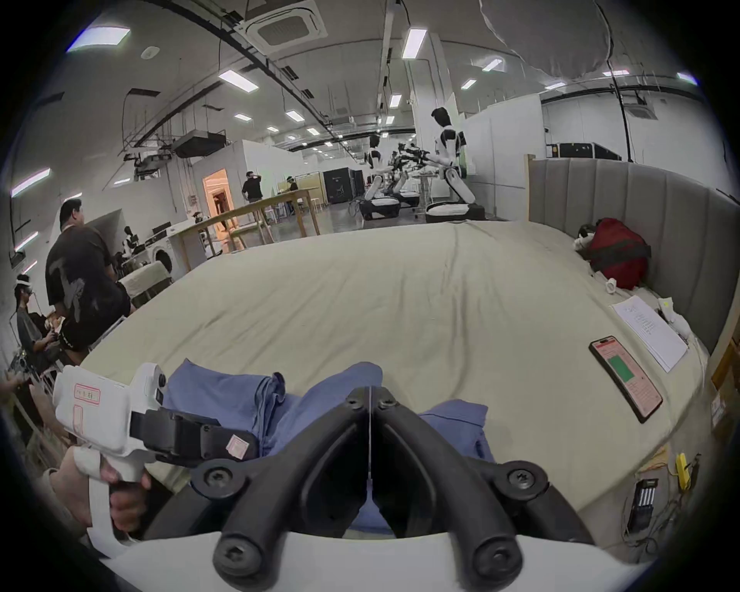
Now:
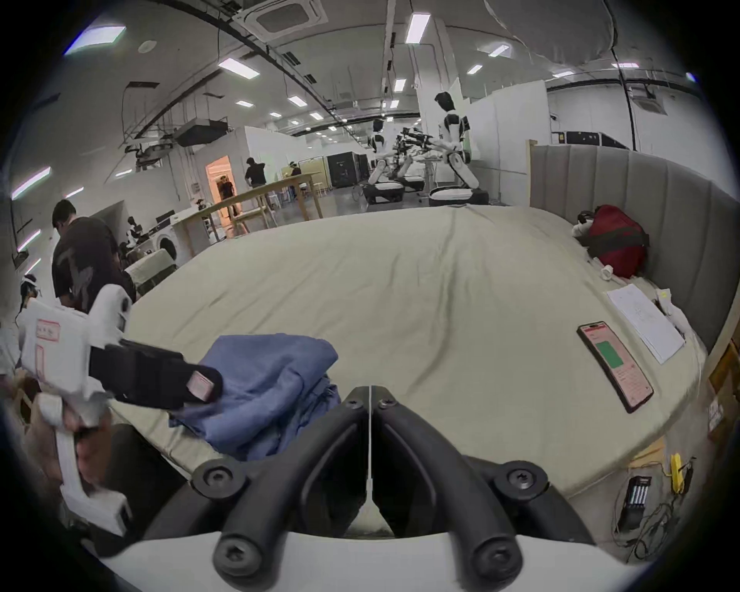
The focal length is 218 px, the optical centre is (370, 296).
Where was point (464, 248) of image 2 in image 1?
[471, 265]
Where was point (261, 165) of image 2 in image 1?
[258, 179]
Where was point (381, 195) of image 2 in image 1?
[377, 211]
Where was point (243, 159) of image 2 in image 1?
[240, 173]
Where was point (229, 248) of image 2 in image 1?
[226, 264]
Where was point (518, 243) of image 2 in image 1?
[523, 259]
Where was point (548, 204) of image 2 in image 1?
[547, 218]
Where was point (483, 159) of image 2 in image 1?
[478, 174]
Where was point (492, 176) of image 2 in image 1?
[487, 190]
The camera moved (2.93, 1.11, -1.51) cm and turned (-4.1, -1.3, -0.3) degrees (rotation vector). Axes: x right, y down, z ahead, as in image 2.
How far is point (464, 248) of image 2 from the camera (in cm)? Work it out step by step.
Match in image 1: (471, 265)
Lens distortion: too large to triangulate
Estimated depth ≈ 53.6 cm
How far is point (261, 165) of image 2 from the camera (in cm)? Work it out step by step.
Match in image 1: (258, 179)
Lens distortion: too large to triangulate
Estimated depth ≈ 422.6 cm
